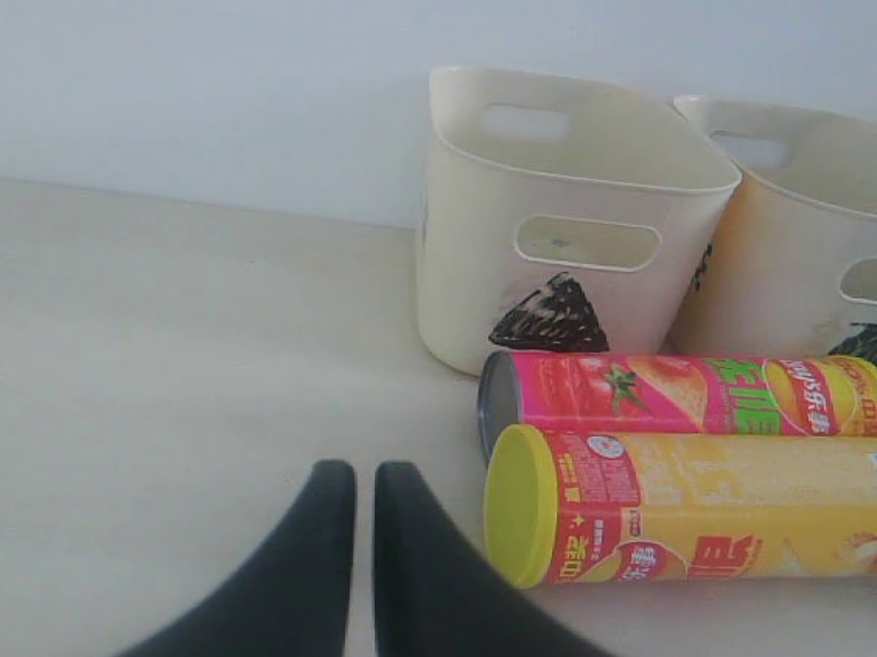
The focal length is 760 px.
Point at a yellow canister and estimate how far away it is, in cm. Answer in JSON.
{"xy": [582, 505], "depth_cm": 30.5}
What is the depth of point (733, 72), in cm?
60.3
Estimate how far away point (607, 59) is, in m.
0.598
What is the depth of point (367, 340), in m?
0.503
